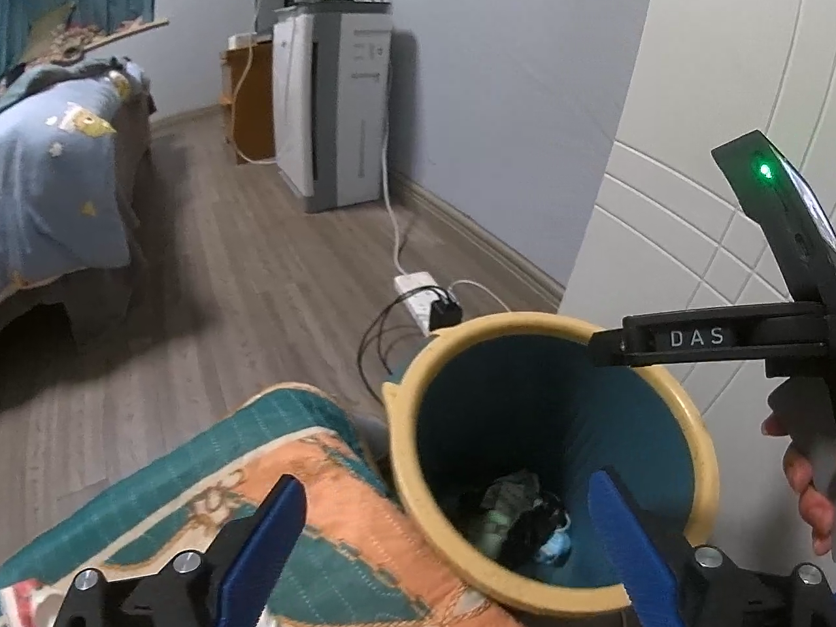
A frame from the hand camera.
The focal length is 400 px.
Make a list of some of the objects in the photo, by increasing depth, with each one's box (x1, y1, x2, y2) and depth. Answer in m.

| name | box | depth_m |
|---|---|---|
| yellow trash bin | [383, 313, 719, 616] | 0.392 |
| blue cloth | [534, 515, 572, 566] | 0.438 |
| black power plug | [428, 297, 463, 332] | 0.630 |
| white power strip | [393, 272, 442, 335] | 0.730 |
| brown wooden cabinet | [220, 41, 275, 164] | 1.225 |

